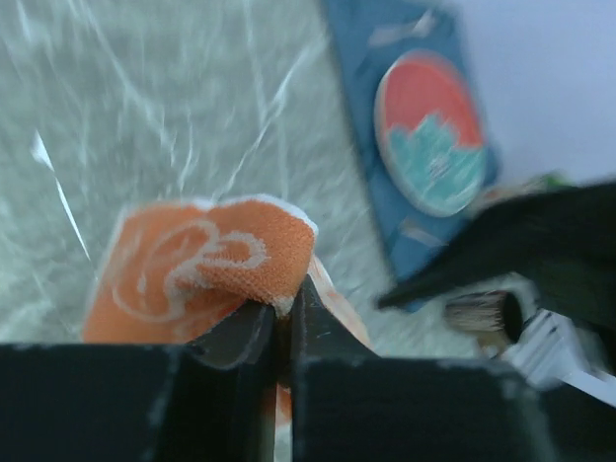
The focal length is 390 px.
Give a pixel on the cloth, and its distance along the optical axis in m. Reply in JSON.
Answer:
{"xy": [204, 262], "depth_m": 0.123}

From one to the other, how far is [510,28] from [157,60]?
53.1 centimetres

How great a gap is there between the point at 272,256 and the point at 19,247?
0.250 m

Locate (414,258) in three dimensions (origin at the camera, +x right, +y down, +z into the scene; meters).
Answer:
(0.134, 0.034, 0.488)

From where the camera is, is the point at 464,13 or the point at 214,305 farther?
the point at 464,13

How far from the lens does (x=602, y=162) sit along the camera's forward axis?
0.559m

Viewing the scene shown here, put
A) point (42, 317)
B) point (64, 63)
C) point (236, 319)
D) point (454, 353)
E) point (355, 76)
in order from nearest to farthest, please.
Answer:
point (236, 319) → point (42, 317) → point (64, 63) → point (355, 76) → point (454, 353)

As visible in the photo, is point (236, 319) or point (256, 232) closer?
point (236, 319)

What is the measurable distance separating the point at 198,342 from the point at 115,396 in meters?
0.051

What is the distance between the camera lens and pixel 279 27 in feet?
1.402

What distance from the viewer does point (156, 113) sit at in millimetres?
339

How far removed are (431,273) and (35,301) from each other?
10.71 inches

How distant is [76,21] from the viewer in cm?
31.1

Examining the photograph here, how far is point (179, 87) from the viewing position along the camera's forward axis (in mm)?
353

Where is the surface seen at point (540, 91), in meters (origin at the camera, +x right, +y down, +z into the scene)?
(0.354, -0.213, 0.587)

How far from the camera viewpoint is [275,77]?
0.415 meters

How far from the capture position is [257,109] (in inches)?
15.64

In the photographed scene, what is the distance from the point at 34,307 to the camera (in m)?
0.271
